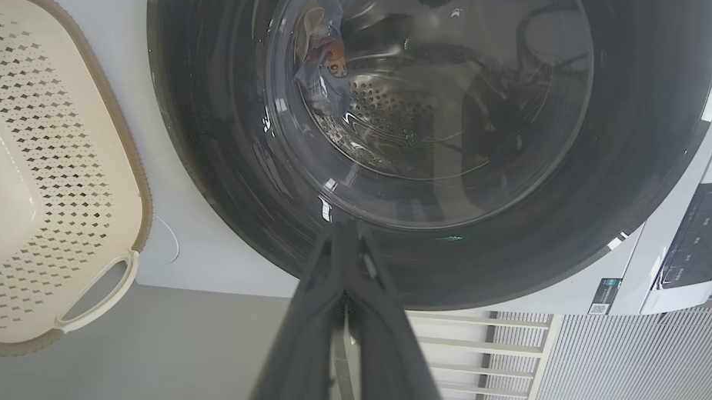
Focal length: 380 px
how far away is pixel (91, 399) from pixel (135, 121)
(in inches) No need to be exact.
15
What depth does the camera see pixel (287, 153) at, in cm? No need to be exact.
38
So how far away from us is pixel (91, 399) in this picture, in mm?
510
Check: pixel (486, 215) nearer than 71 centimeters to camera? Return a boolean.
true
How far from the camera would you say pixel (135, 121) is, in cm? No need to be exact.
39
